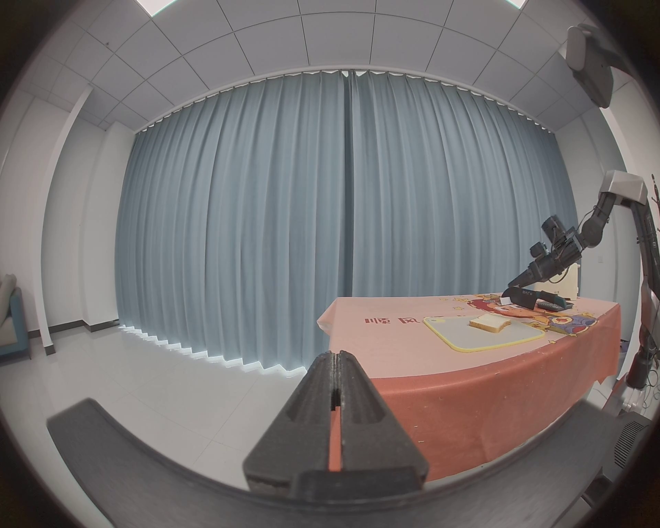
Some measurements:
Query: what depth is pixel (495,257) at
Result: 117.2 cm.
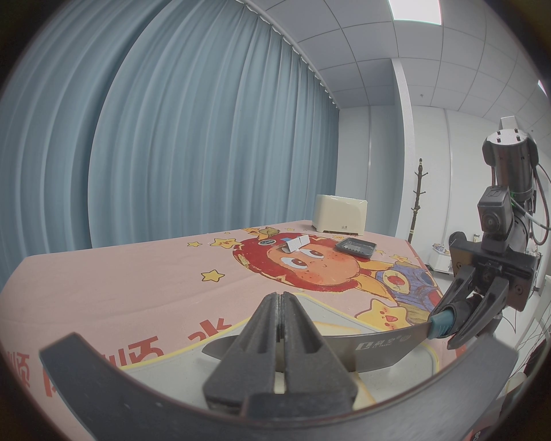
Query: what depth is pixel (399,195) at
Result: 193.6 cm.
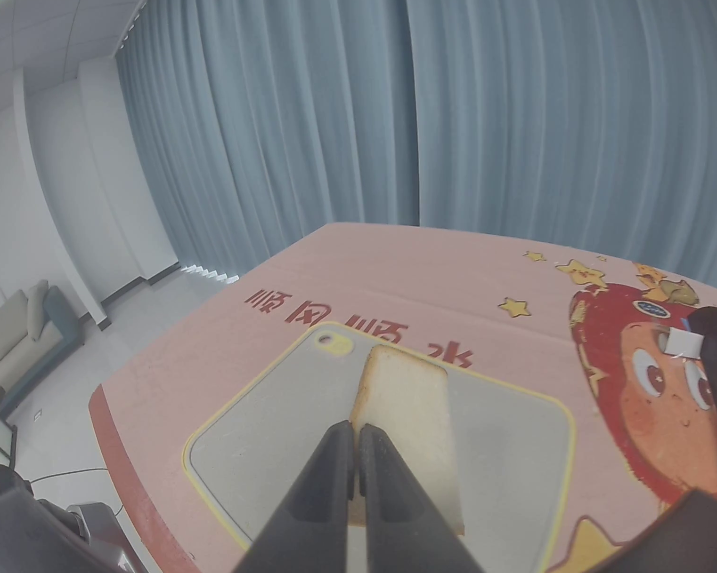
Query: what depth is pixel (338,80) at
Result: 82.5 cm.
